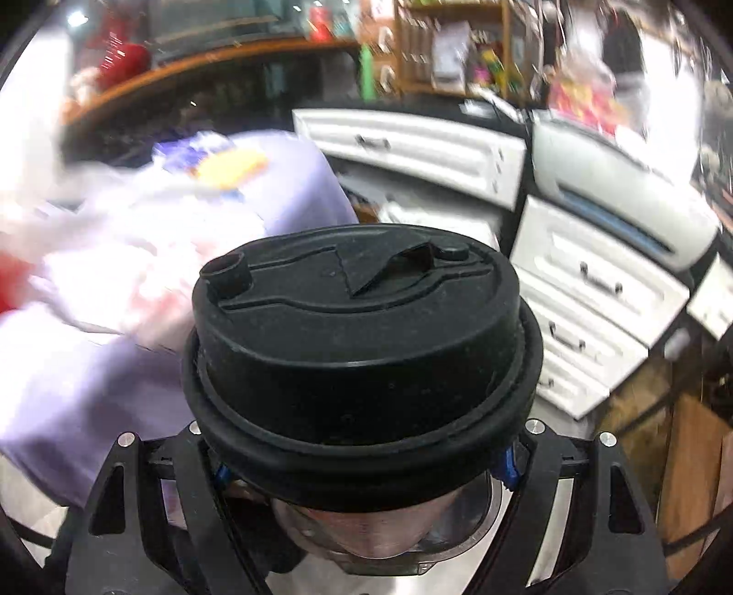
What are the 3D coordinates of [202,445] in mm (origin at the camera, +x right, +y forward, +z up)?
(-51, 68, -47)

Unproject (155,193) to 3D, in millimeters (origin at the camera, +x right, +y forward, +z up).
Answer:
(-325, 323, 158)

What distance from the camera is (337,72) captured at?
42.42 inches

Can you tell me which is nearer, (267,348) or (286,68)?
(267,348)

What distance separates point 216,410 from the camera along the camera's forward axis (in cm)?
5.6

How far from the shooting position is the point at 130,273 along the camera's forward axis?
0.179 metres

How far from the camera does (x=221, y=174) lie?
28.4 cm

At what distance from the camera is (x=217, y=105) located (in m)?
1.627

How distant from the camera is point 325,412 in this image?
49 millimetres

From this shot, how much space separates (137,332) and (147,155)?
189.3cm

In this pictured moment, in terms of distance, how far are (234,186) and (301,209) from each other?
0.114 meters

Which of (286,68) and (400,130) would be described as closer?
(400,130)

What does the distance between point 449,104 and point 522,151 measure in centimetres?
26.2

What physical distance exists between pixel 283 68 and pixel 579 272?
169.4 cm

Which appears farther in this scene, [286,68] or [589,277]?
[286,68]

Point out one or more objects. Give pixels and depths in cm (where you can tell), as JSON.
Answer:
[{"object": "steel bin", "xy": [380, 540]}, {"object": "black lid", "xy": [362, 366], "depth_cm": 4.6}]

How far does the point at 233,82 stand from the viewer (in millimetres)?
1458

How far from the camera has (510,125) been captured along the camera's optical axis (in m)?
0.427
